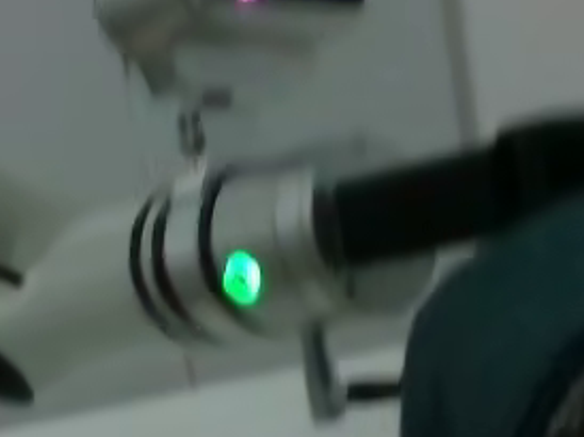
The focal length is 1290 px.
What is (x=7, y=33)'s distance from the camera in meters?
1.233

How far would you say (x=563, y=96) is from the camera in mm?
1118

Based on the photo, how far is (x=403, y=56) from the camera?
1320mm

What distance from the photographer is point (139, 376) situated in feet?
4.396

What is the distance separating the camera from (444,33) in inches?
52.08

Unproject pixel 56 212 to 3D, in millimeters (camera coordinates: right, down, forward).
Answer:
(-89, -3, 485)

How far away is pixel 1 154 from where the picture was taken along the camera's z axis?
1.256 meters

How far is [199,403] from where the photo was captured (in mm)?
790

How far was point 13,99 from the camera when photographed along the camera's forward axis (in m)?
1.246

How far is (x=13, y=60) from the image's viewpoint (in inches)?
48.79
